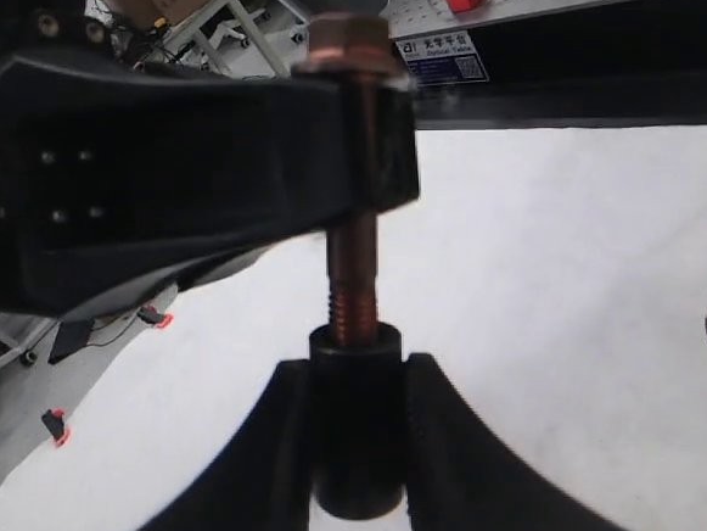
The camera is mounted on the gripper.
The camera sees the sleeve near (355,443) at a depth of 10.9 centimeters.
Seen from the camera, the point at (102,249) lies at a depth of 12.1 centimeters.
The vector from the sleeve near (355,443) to the point at (102,249) has a length of 6.3 centimeters.
In the real scene, the point at (492,229) and the point at (509,48) are separated by 28.9 centimeters, point to point.
